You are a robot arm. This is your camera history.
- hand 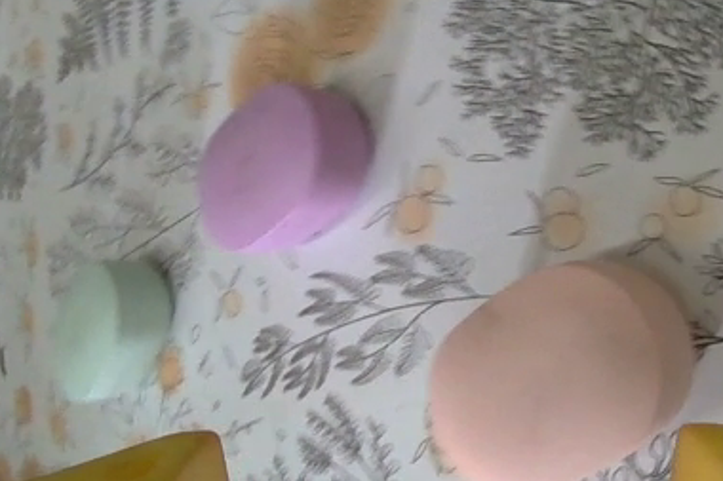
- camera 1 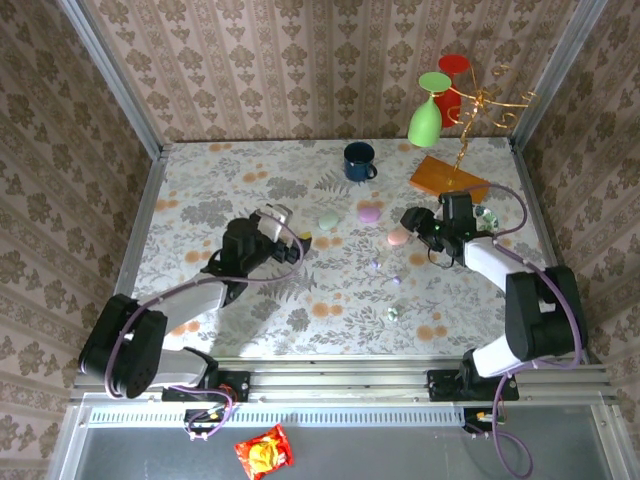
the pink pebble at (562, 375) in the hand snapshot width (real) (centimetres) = 4
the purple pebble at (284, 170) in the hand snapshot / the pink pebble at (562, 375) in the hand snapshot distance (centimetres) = 10
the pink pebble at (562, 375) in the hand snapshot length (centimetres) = 6
